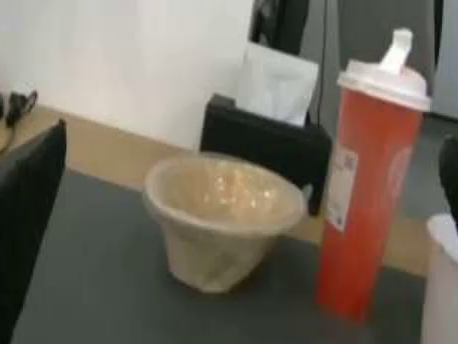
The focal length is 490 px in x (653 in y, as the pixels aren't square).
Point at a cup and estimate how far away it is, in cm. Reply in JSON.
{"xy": [385, 100], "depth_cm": 43.2}
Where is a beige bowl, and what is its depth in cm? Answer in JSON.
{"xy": [226, 233], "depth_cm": 40.6}
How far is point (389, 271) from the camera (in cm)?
61.5
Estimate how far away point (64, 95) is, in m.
0.937
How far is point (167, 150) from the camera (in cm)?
87.1
